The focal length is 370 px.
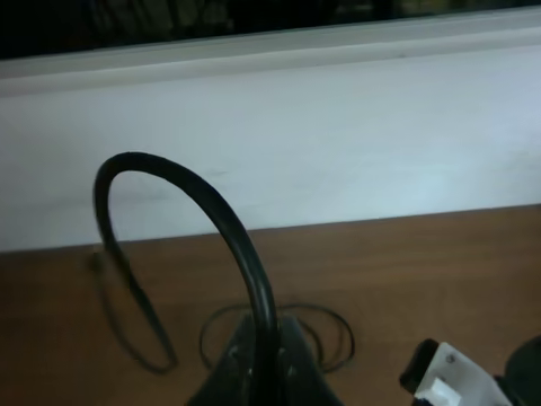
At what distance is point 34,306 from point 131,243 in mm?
210

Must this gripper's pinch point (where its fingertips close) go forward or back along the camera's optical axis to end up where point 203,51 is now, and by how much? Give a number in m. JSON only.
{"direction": "forward", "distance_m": 0.400}

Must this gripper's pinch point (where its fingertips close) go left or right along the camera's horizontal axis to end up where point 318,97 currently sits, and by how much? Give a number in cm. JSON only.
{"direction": "right", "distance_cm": 7.1}

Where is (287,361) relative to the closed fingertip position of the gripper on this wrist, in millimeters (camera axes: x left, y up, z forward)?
(-3, 4, -28)

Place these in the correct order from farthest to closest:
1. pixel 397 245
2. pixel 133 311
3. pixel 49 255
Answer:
pixel 49 255 → pixel 397 245 → pixel 133 311

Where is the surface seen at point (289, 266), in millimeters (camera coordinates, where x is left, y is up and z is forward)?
(-37, -125, 717)

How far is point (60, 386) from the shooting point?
60.4cm

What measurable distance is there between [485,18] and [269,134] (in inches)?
13.35

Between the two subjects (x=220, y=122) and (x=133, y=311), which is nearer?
(x=220, y=122)

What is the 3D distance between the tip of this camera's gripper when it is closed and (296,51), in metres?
0.458

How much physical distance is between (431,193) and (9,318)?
2.780 feet

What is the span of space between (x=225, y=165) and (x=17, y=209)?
0.417m

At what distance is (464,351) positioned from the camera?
586 millimetres

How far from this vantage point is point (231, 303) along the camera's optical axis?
0.676m

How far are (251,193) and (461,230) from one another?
0.434 m

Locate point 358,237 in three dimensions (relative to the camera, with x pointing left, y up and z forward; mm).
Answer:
(-182, -71, 749)

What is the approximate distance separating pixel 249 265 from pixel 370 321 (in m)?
0.604

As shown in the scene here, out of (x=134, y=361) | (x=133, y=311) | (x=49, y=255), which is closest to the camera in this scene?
(x=134, y=361)

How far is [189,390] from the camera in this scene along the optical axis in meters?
0.583

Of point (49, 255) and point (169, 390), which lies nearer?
point (169, 390)

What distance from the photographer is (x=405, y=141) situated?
61.4 centimetres

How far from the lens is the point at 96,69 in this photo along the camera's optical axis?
0.494 meters

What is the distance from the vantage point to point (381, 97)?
0.545 metres

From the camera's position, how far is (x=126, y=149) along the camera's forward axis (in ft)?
1.971

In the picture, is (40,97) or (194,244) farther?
(194,244)

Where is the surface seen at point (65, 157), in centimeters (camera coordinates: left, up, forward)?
(33.9, 7.6, 60.8)

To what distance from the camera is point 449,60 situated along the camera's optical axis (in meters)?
0.504
